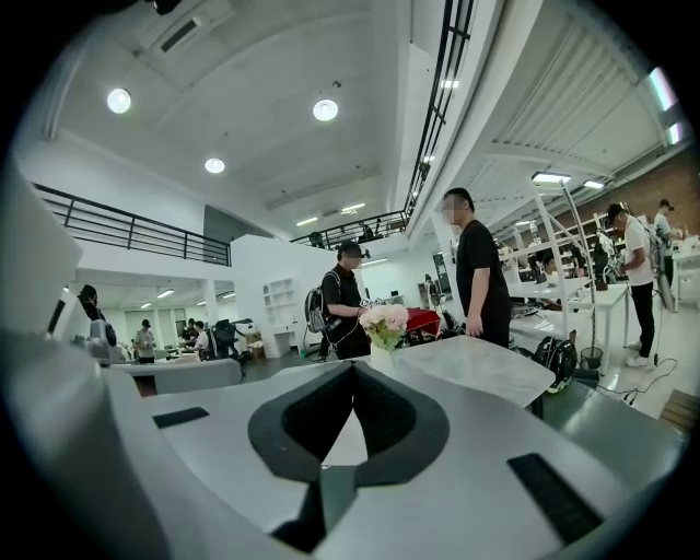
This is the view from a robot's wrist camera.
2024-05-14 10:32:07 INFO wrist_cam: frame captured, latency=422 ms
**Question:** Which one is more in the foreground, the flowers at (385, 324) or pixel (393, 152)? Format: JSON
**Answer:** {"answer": "flowers at (385, 324)"}

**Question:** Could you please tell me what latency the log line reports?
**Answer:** The log line reports a latency of 422 ms.

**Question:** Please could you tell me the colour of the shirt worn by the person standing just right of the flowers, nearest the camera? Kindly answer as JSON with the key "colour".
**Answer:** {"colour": "black"}

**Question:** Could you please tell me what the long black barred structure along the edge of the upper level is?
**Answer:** A metal railing

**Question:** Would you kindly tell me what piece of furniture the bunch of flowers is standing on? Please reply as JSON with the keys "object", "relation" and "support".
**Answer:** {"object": "flowers", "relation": "on", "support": "table"}

